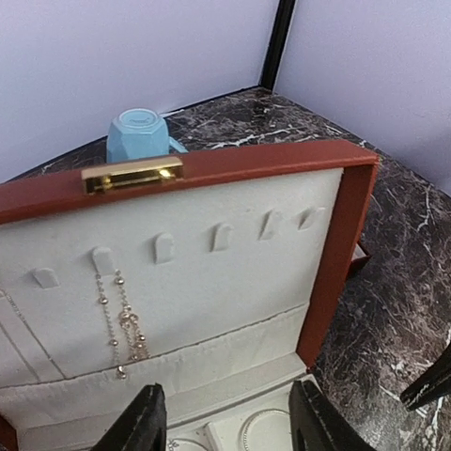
If x runs from the photo's left edge rightward, is the blue mug located at (138, 133)'s x minus the box lid located at (234, 244)'s x negative? -> Yes
If I crop the image to keep only what lies right of the gripper, will the blue mug located at (138, 133) still be in the crop? -> No
Stretching a string straight from the camera to each, which of the blue mug located at (138, 133) or the box lid located at (234, 244) needs less string? -> The box lid
